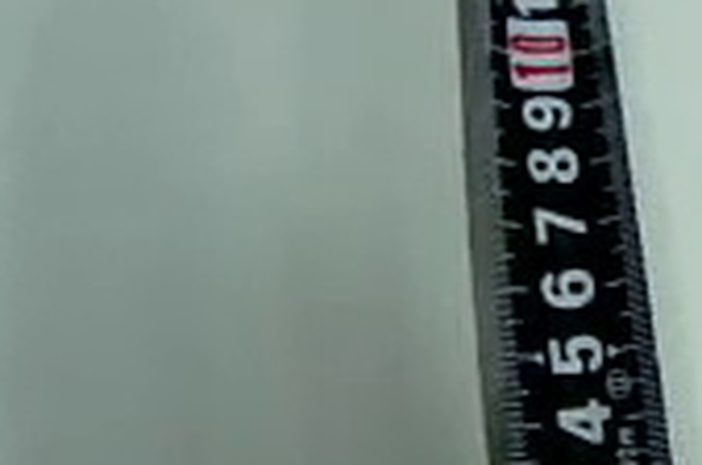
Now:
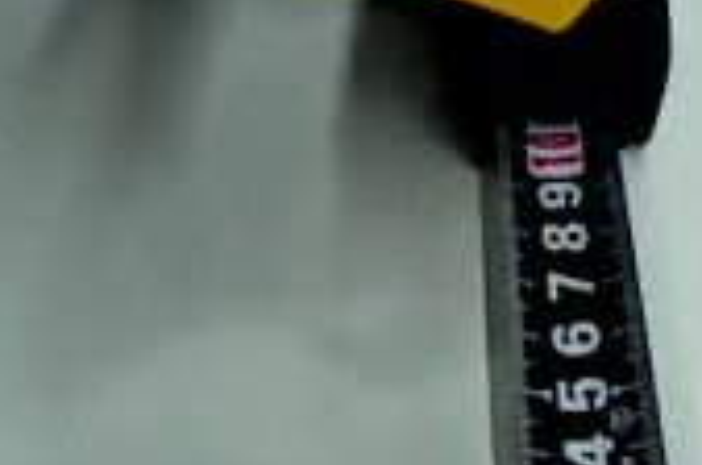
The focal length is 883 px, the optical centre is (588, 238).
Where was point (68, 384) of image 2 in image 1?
out of view
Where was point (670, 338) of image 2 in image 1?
out of view
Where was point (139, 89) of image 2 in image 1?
out of view
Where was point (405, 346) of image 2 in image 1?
out of view
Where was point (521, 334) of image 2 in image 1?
out of view
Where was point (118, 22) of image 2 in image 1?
out of view
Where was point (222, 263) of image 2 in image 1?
out of view
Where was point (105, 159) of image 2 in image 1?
out of view
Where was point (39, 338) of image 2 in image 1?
out of view
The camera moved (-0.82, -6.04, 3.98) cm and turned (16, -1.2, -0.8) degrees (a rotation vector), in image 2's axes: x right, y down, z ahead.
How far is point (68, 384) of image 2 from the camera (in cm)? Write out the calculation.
In image 1: out of view, so can't triangulate
Depth by eye ≈ 15.1 cm
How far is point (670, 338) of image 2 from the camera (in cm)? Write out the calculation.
In image 1: out of view, so can't triangulate
Depth by eye ≈ 15.5 cm
